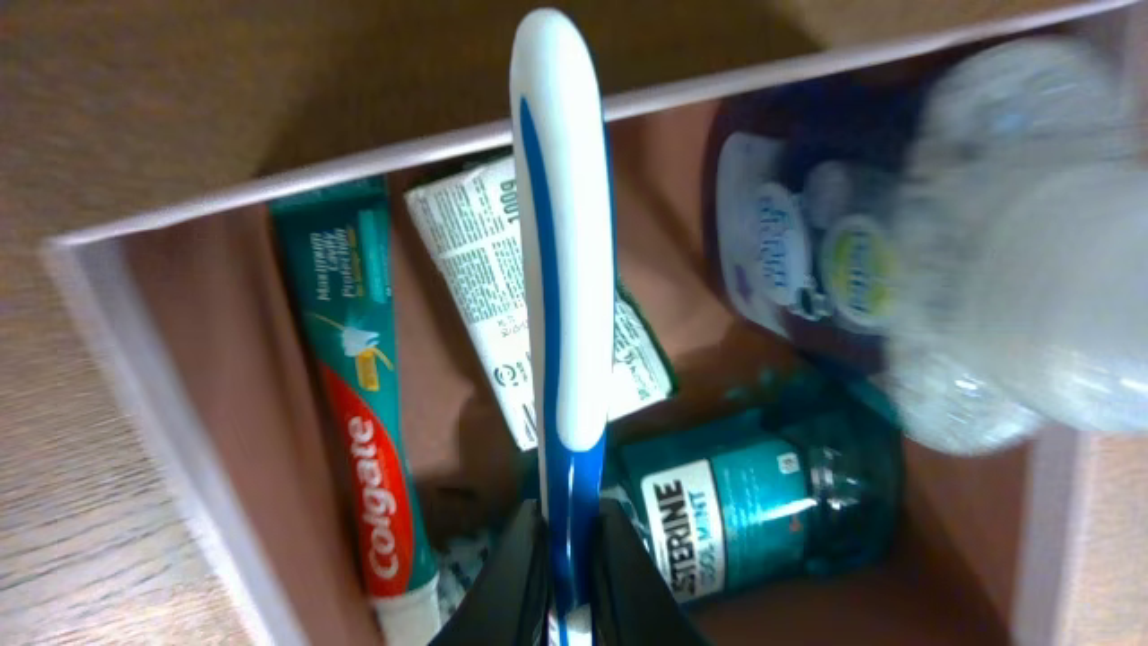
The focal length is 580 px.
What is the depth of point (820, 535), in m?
0.212
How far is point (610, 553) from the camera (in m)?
0.073
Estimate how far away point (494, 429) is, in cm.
20.9
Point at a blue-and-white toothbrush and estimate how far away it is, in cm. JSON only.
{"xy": [556, 99], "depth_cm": 5.8}
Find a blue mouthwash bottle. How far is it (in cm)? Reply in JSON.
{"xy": [759, 492], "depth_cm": 20.1}
